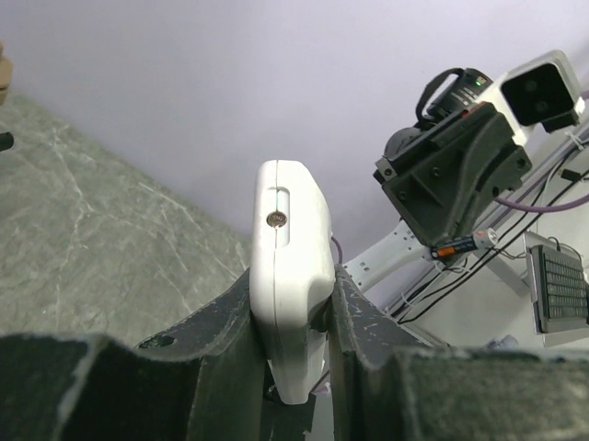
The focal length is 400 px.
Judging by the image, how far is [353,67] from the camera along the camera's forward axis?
0.713 metres

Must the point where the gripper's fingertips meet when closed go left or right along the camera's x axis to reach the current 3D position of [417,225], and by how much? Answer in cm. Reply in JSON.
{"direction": "right", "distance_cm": 7.7}

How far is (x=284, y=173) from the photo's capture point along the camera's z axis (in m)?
0.108

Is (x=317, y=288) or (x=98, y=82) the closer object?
(x=317, y=288)

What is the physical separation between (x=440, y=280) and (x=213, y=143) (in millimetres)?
562

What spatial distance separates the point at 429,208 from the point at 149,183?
0.670m

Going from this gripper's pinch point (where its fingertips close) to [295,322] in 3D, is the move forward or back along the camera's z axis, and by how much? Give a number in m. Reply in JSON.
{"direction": "back", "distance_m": 0.054}

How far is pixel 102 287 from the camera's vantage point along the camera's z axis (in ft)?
1.842

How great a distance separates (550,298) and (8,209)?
83.8 cm

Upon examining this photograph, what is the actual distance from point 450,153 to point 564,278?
23.26 inches

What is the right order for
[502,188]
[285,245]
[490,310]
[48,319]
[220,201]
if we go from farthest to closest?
[490,310] → [220,201] → [48,319] → [502,188] → [285,245]

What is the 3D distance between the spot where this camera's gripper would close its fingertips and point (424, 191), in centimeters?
15.8

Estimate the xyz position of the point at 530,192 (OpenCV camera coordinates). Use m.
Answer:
(0.458, -0.054, 0.741)

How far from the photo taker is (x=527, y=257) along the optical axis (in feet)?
2.113

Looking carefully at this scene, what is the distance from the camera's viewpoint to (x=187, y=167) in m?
0.844

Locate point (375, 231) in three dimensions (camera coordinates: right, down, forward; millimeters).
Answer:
(174, 23, 849)

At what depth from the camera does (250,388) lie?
94mm

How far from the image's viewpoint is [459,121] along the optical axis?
0.285 meters

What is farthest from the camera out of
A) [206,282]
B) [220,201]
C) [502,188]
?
[220,201]

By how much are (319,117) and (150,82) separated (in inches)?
13.07

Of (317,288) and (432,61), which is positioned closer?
(317,288)

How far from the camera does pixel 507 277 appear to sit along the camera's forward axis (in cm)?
82.1

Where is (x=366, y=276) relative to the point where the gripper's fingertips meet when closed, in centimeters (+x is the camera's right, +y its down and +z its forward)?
(10.8, 6.7, 45.2)

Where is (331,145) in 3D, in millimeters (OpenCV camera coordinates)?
(74, -147, 781)

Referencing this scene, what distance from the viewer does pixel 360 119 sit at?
0.751 meters

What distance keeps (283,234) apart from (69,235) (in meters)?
0.594

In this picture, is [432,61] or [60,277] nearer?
[60,277]
